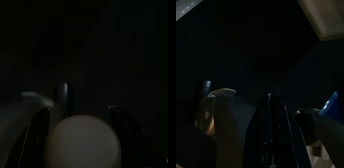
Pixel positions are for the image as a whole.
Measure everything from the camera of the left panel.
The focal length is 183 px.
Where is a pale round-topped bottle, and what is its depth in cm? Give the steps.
Pixel: (82, 152)
Opposite edges: (45, 152), (120, 152)
Apparent span = 120 - 45 = 75 px
Physical span ≈ 3.4 cm
Depth = focal length × physical span / apparent span = 183 × 3.4 / 75 = 8.3 cm
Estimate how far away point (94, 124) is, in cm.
8.9
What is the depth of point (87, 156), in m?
0.08
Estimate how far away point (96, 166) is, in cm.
7.5
